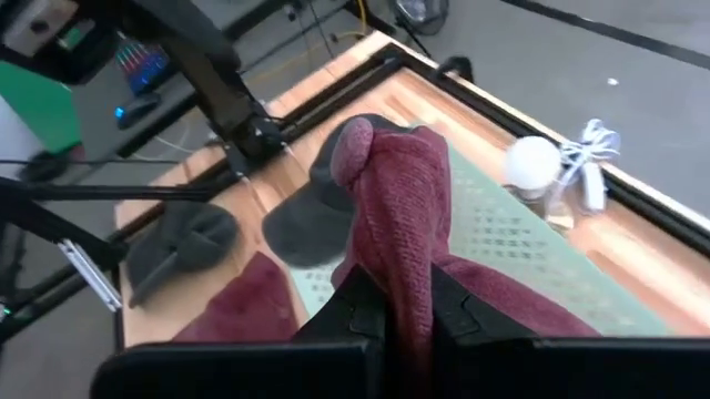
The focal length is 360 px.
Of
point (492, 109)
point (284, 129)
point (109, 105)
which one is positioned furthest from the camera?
point (109, 105)

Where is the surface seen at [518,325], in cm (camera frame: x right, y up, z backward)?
(2.7, -2.2, -6.2)

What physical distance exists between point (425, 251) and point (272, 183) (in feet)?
2.161

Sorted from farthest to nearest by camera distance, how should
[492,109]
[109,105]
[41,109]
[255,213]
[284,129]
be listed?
[41,109] > [109,105] > [284,129] > [255,213] > [492,109]

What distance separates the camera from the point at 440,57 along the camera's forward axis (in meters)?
2.083

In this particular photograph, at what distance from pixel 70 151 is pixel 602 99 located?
387.0cm

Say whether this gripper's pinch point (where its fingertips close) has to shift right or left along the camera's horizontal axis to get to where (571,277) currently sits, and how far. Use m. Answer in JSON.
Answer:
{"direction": "right", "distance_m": 0.158}

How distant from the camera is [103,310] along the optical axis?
0.670 m

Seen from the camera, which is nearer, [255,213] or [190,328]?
[190,328]

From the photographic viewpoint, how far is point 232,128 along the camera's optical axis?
2.160ft

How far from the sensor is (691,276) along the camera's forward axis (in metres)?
0.382

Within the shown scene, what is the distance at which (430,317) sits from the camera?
0.067m

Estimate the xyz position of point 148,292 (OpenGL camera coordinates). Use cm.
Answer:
(-36.4, -15.8, -60.5)

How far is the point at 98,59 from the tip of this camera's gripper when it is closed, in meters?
0.194

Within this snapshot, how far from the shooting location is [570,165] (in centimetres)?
45.8

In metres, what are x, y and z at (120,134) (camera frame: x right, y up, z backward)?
(-0.618, 0.165, -0.910)

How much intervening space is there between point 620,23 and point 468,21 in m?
0.791

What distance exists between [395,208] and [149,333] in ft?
2.190

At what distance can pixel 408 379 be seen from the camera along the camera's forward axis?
6.9 centimetres

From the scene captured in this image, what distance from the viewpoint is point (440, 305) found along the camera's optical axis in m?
0.069

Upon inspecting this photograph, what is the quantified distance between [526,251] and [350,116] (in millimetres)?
505

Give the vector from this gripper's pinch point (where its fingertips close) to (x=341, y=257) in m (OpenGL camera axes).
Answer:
(-0.032, -0.042, -0.262)

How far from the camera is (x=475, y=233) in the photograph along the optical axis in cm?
33.8

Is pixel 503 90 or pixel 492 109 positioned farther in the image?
pixel 503 90

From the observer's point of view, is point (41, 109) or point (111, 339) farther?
point (41, 109)

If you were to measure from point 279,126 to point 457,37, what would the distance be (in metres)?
1.756

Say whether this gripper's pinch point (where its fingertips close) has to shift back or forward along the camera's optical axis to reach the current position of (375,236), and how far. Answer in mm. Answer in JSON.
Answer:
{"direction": "back", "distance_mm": 30}
